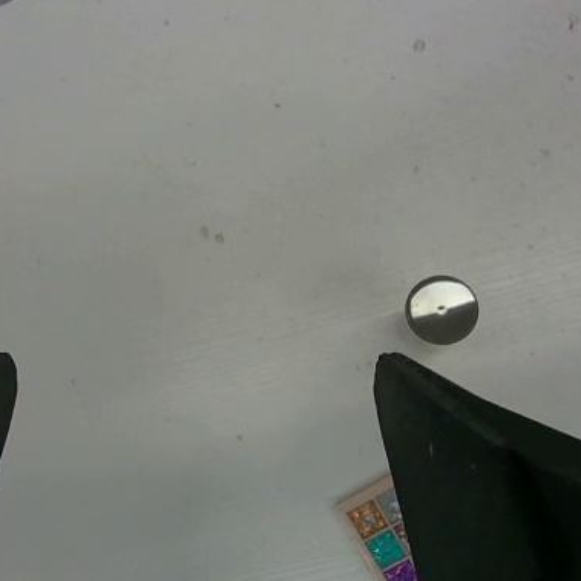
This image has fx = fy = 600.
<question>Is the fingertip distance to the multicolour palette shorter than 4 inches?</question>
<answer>no</answer>
